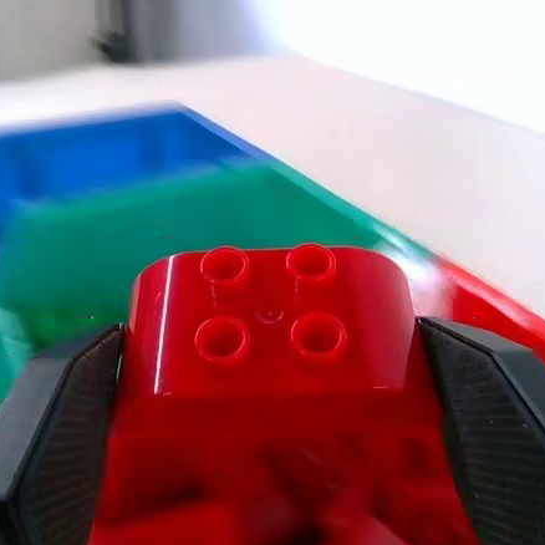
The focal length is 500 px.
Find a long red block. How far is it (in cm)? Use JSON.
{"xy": [271, 362], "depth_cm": 8.5}
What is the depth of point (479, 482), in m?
0.073
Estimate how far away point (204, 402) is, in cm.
8.3
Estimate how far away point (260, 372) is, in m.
0.085
